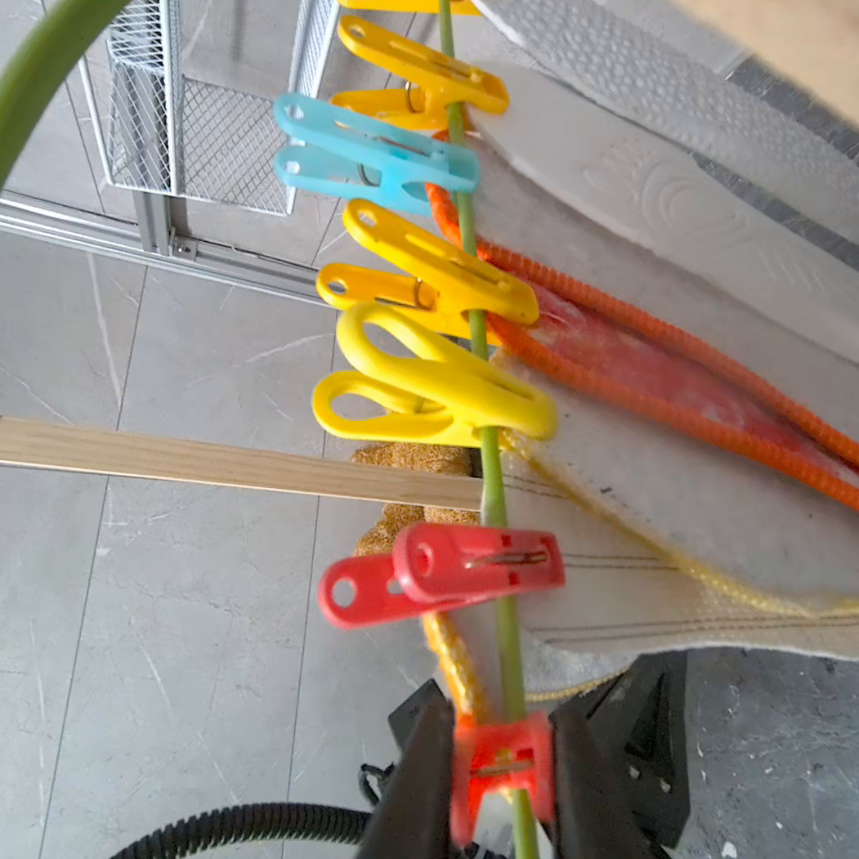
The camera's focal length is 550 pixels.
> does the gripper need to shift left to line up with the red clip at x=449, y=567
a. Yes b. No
a.
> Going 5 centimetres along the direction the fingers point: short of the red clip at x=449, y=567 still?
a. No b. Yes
a.
